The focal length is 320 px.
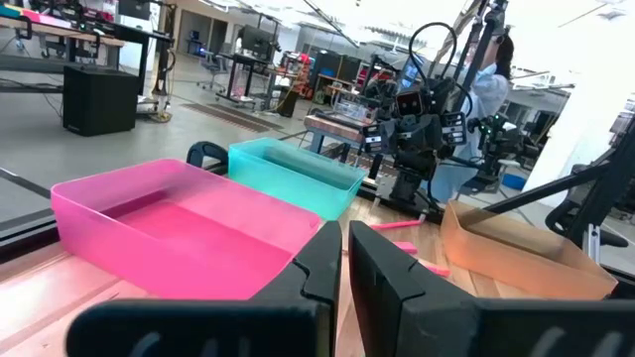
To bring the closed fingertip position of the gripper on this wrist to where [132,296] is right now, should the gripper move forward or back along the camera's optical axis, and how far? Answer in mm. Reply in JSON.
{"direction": "forward", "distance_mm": 199}

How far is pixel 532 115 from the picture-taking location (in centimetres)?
423.6

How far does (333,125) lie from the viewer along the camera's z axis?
6.039 ft

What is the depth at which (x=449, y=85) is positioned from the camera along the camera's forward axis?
1.901 ft

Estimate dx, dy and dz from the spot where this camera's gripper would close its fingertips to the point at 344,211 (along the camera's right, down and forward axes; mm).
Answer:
(41, 42, 541)

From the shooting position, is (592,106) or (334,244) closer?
(334,244)

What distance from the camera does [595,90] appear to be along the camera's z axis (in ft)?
11.965

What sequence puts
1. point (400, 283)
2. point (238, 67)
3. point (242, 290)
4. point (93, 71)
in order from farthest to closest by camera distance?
point (238, 67)
point (93, 71)
point (242, 290)
point (400, 283)

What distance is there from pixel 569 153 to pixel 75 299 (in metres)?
4.735

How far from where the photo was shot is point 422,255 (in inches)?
22.12

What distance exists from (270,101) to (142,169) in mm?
4500

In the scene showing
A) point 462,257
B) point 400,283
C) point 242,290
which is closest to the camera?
point 400,283

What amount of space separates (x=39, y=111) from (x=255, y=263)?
155.03 inches

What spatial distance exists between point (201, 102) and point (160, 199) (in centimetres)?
506.0

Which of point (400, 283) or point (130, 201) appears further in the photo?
point (130, 201)

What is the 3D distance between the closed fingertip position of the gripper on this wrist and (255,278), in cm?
30.4

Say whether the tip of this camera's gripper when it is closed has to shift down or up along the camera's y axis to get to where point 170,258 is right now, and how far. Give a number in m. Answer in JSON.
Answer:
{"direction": "down", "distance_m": 0.051}

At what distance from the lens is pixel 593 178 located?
635 mm

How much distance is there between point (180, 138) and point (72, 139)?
99.0 cm

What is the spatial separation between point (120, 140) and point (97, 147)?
0.309 m

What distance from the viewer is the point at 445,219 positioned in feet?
2.172

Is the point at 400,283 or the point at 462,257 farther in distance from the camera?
the point at 462,257

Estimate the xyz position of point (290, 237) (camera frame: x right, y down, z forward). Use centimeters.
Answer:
(-4.2, 8.0, 46.0)

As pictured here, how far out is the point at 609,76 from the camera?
11.765 ft

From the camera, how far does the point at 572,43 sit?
3.857 m

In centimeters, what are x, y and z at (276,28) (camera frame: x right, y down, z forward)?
(-59.8, -212.0, 442.3)

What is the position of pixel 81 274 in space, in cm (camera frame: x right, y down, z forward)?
(-23.6, 9.2, 31.5)
